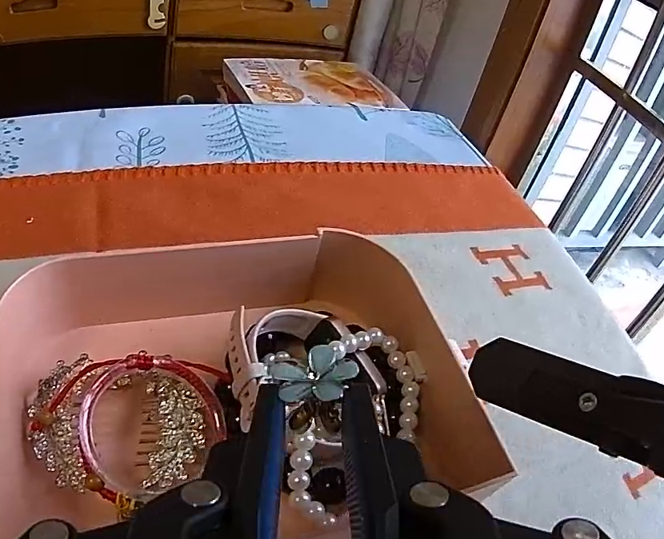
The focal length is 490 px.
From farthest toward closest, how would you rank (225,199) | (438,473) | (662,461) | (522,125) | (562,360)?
1. (522,125)
2. (225,199)
3. (438,473)
4. (562,360)
5. (662,461)

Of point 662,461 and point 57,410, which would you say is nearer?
point 662,461

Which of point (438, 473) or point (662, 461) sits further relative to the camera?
point (438, 473)

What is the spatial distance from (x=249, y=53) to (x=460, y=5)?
1.319 feet

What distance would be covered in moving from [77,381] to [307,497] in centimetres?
10.0

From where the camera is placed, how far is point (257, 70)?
2.267 feet

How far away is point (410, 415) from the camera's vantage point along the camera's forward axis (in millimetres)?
198

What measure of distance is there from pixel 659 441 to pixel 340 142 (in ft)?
1.106

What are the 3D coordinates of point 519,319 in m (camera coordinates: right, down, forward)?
(0.115, 0.030, 0.286)

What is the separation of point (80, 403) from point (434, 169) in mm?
312

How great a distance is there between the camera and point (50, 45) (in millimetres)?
745

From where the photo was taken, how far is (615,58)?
684 millimetres

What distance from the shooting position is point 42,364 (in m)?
0.186

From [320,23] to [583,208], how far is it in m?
0.589

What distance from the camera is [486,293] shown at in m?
0.295

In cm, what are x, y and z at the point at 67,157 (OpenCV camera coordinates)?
(-18.4, -8.0, 30.3)

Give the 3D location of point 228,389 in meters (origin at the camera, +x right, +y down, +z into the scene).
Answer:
(-0.042, 0.049, 0.192)

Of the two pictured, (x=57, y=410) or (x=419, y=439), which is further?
(x=419, y=439)

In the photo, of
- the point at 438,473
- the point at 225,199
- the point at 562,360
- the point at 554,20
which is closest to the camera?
the point at 562,360

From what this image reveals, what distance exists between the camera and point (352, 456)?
92mm

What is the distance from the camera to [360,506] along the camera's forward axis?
79 millimetres

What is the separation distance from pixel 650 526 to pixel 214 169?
0.347 metres

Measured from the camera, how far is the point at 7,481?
0.423 ft
